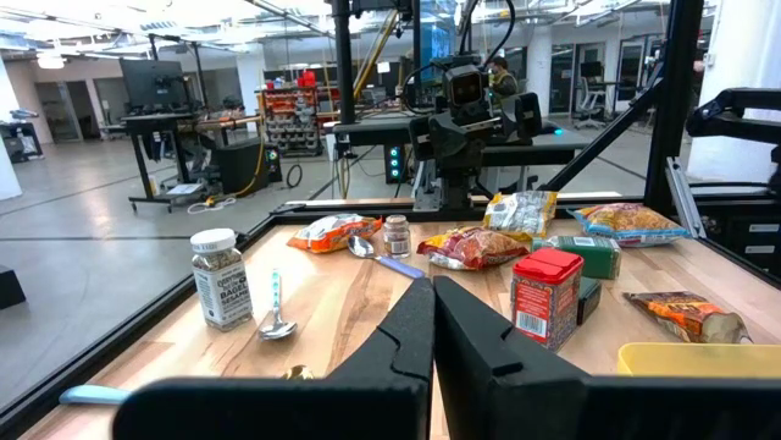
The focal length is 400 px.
Prompt: What direction should the gripper shift laterally to get farther from the small spice jar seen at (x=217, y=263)?
Response: Right

Prompt: Which lateral direction increases the gripper's distance from the lid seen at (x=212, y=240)?
Response: Right

